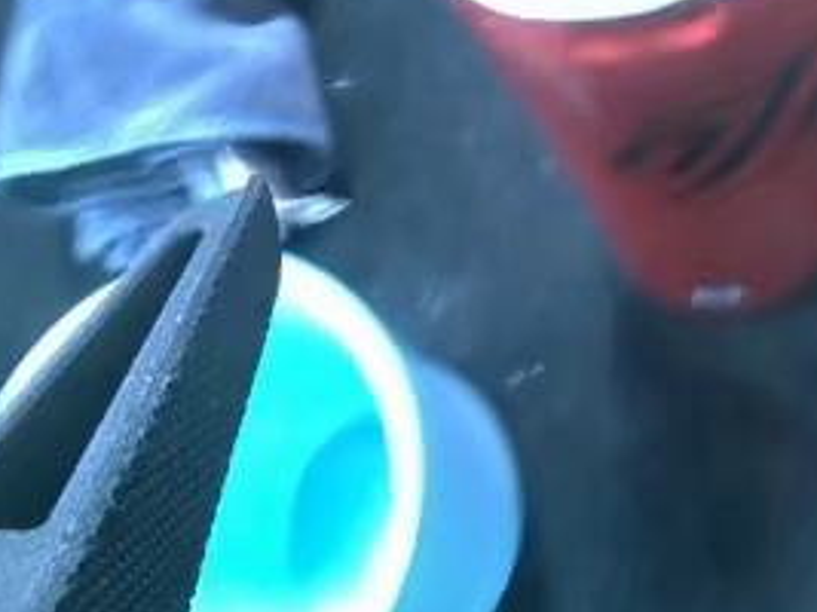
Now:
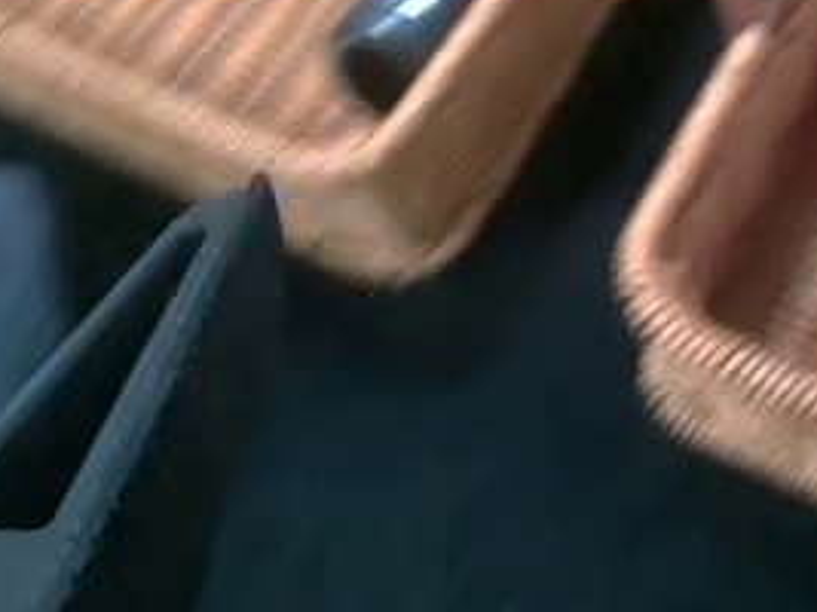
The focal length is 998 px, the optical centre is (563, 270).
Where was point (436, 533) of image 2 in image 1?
hidden
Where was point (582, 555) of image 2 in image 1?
out of view
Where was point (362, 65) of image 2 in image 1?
out of view
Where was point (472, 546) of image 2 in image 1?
hidden
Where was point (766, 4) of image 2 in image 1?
out of view
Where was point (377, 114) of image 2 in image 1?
out of view
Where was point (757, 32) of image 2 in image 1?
out of view
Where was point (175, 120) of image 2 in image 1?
out of view
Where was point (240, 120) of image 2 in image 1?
out of view
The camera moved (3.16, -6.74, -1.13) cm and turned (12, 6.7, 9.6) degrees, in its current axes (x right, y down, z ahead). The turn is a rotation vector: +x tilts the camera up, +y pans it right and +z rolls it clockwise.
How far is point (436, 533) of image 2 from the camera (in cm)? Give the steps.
Same point in image 1: hidden, so can't triangulate
Estimated depth ≈ 27.6 cm
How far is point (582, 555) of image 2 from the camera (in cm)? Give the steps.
Same point in image 1: out of view, so can't triangulate
Estimated depth ≈ 26.6 cm
